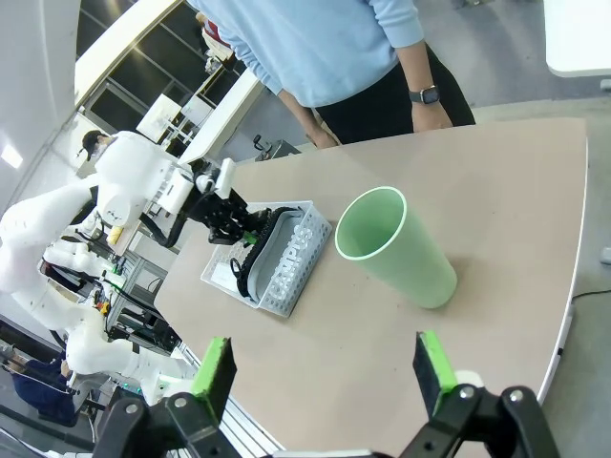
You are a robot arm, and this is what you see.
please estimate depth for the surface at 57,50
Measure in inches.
92.3 in
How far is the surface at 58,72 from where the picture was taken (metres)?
2.729 m
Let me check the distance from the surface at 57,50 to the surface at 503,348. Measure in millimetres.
3844 mm
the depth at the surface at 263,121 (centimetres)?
394.0 cm
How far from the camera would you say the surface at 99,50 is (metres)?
4.297 m
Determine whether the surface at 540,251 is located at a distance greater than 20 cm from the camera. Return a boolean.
true
